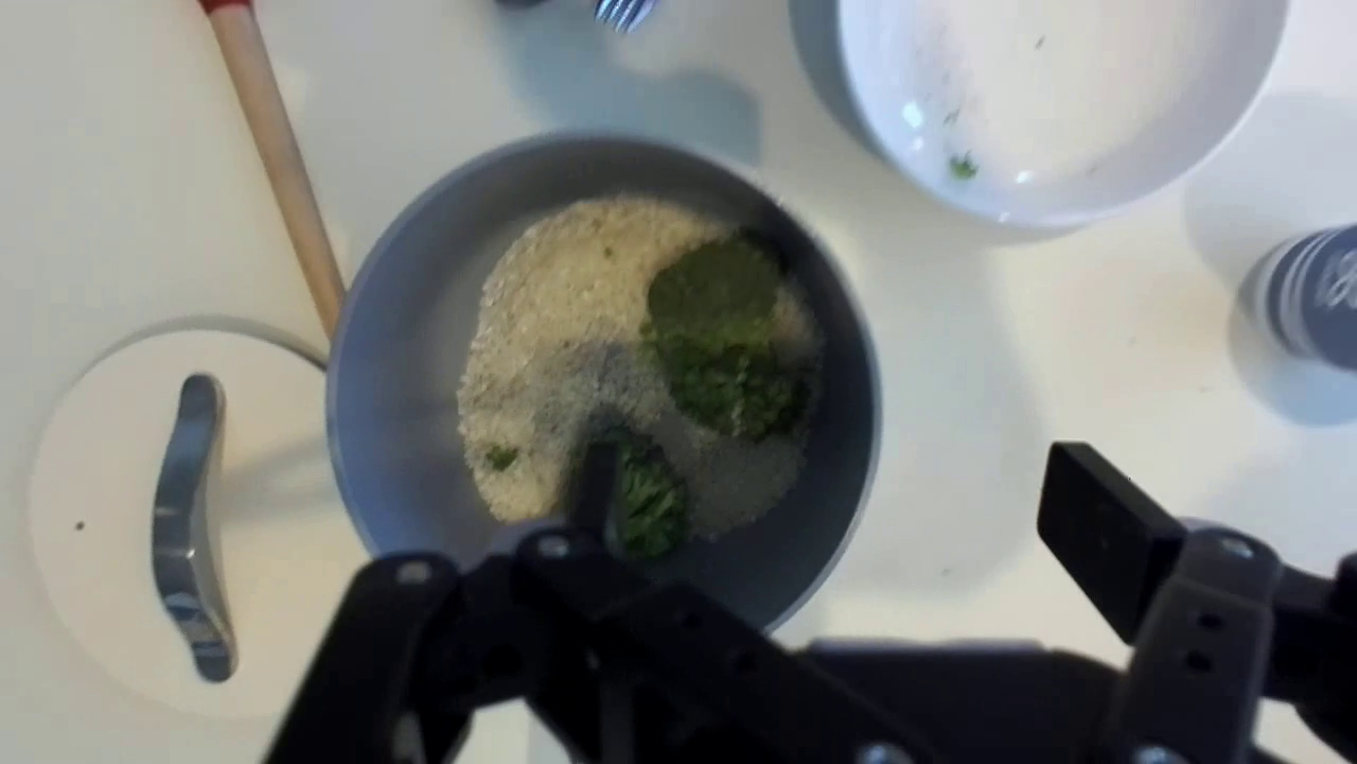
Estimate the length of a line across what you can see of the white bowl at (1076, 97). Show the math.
Actual size: about 16.2 cm
Edge pixels: (860, 113), (1247, 113)
Size in the image = 1247 - 860 = 387 px
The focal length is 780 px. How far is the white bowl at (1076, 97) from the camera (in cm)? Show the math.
Distance from the camera = focal length * actual size / size in the image = 780 * 16.2 / 387 = 32.7 cm
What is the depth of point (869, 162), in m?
0.371
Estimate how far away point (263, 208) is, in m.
0.385
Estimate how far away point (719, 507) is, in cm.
37.8
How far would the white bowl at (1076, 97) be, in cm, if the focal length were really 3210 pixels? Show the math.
Distance from the camera = focal length * actual size / size in the image = 3210 * 16.2 / 387 = 134.4 cm
